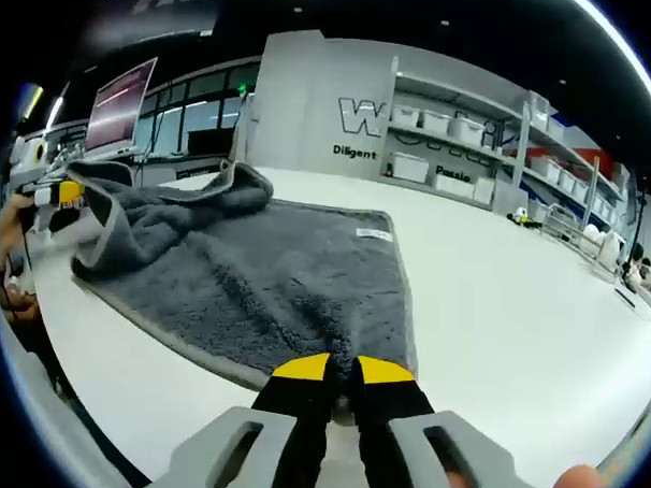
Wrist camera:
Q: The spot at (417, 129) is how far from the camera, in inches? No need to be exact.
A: ~74 in
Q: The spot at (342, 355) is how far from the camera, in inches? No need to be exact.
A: ~5 in
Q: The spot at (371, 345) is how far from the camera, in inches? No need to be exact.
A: ~5 in
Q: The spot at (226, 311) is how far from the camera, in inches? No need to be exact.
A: ~6 in
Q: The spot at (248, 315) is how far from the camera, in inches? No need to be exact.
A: ~6 in
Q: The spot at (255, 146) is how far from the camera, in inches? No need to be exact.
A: ~103 in
